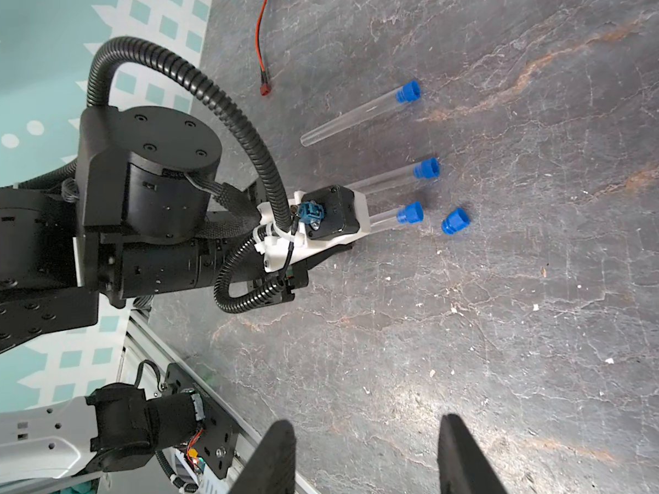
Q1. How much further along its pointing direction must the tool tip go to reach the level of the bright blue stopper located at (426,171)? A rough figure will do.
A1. About 26 centimeters along the axis.

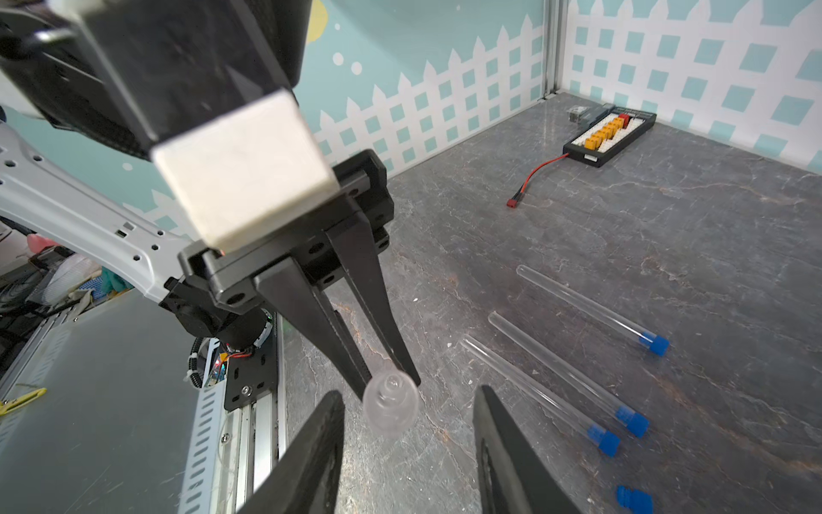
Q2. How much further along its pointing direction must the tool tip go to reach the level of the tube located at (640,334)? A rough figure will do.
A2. About 16 centimeters along the axis.

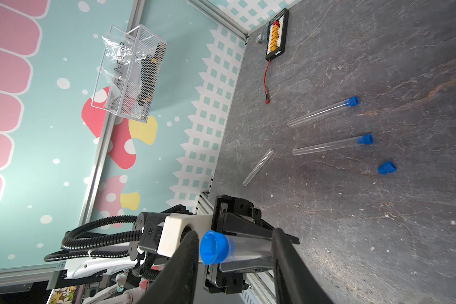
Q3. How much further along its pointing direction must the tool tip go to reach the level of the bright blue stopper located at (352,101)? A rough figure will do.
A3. About 27 centimeters along the axis.

